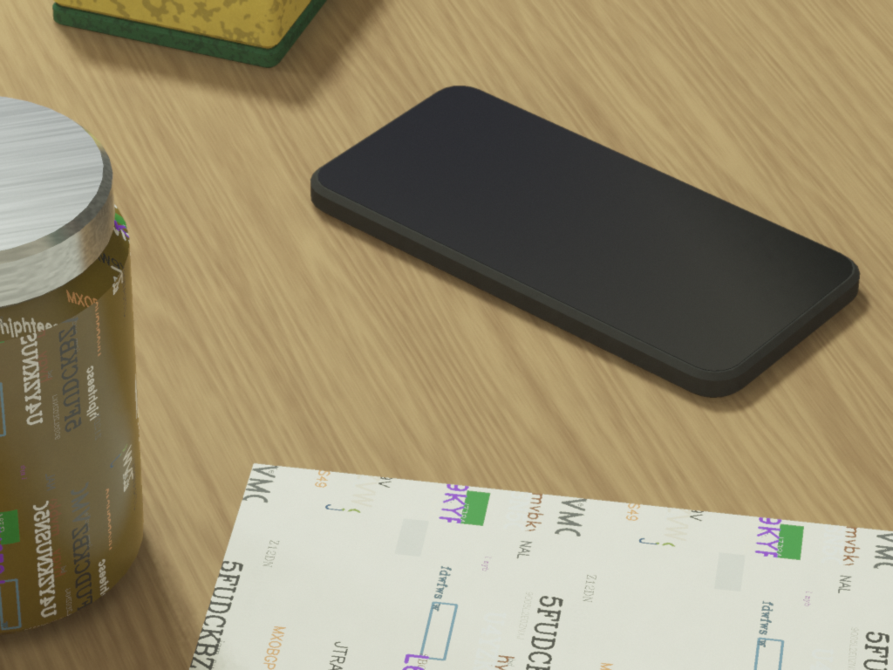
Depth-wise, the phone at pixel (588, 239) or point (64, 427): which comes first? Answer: Point (64, 427) is in front.
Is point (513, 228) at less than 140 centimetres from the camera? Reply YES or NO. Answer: YES.
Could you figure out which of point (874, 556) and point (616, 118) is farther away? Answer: Looks like point (616, 118).
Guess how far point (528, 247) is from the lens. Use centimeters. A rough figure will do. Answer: I'd estimate 92 centimetres.
